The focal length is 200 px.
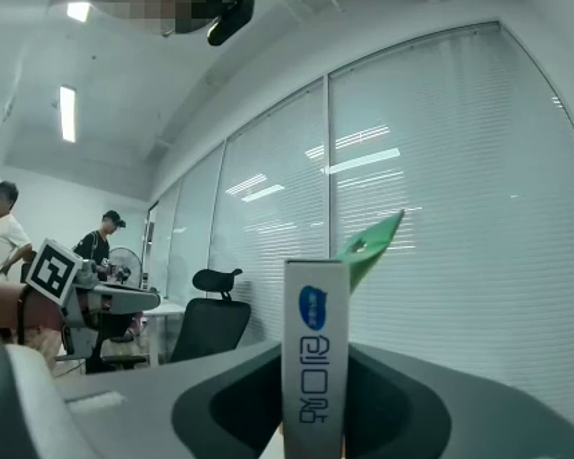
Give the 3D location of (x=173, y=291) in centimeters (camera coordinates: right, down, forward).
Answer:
(-129.8, 67.3, 211.2)

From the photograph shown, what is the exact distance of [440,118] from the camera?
0.579 meters

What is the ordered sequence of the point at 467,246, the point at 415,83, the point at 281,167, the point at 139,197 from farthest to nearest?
the point at 139,197
the point at 281,167
the point at 415,83
the point at 467,246

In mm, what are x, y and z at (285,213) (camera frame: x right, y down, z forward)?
(-8, -85, 1062)

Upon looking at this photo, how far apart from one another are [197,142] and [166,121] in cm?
95.7

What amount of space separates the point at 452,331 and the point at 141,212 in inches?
190.47

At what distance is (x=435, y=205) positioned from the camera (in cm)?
56.9

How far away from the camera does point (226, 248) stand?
4.632 feet

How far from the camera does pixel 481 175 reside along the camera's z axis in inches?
18.45

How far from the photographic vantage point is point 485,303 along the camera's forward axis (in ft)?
1.344

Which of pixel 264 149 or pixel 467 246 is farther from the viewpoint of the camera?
pixel 264 149

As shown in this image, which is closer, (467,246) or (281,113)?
(467,246)

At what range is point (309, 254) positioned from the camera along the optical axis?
915 millimetres

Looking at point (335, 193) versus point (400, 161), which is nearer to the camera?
point (400, 161)

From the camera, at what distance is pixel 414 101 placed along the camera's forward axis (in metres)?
0.659

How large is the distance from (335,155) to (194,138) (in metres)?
2.105

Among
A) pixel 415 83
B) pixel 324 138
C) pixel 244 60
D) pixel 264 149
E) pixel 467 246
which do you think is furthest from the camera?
pixel 244 60

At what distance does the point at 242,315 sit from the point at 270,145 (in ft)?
3.356

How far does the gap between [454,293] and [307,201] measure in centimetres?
72.8

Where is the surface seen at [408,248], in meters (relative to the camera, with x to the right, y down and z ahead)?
(0.417, 0.061, 0.616)

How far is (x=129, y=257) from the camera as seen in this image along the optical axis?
10.400 ft

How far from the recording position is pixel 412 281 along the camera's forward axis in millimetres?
586

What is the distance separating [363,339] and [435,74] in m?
1.137
